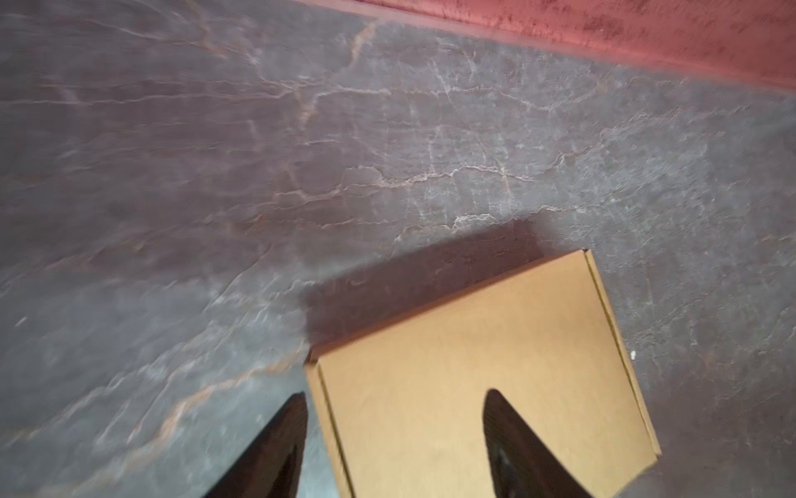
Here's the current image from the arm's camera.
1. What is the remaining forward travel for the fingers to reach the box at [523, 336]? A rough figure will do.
76 millimeters
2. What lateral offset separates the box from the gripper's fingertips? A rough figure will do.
right: 86 millimeters
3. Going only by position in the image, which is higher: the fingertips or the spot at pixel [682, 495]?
the fingertips
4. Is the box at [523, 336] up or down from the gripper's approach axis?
down
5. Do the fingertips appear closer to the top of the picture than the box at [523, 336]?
no
